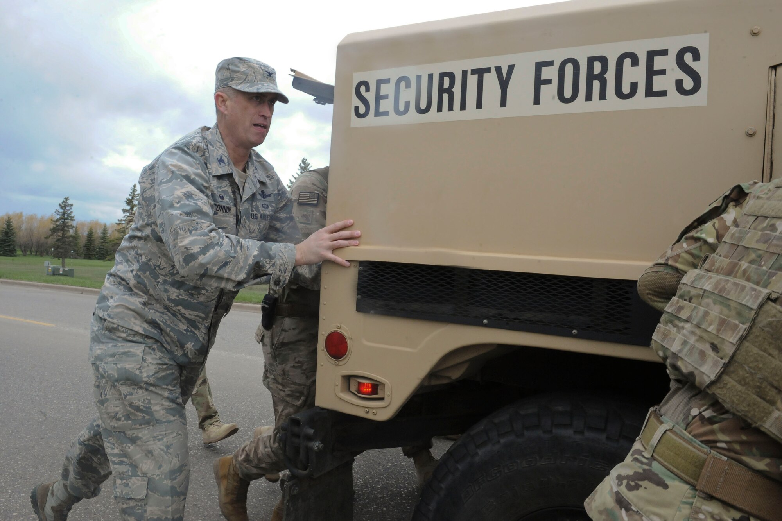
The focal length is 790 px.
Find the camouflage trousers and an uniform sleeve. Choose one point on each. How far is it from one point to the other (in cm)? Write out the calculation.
Camouflage trousers: pixel (282, 387), depth ≈ 322.9 cm
Uniform sleeve: pixel (201, 231), depth ≈ 257.3 cm
Offset across the image ≈ 63.6 cm
Depth offset = 322.9 - 257.3 = 65.6 cm
Straight-line distance = √(offset across the image² + depth offset²) = √(63.6² + 65.6²) = 91.4 cm
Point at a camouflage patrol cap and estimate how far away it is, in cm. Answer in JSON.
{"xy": [247, 77], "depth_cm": 281.6}
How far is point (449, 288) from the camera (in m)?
2.30
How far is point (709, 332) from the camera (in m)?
1.76
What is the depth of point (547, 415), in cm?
225.2
